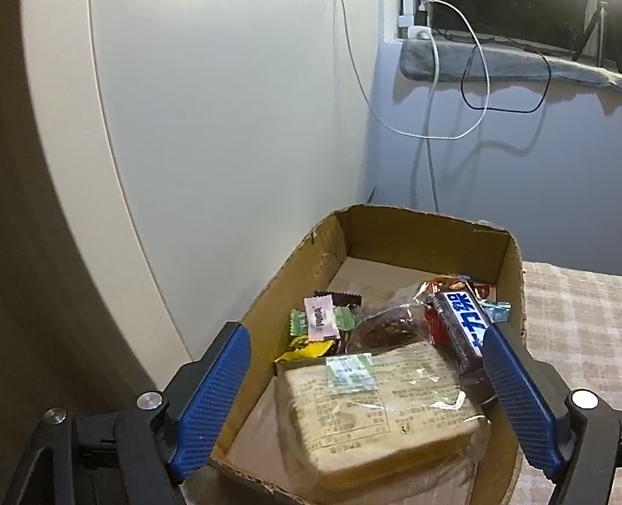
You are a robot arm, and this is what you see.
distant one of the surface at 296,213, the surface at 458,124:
The surface at 458,124
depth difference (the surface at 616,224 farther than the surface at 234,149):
0.345 m
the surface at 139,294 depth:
0.177 m
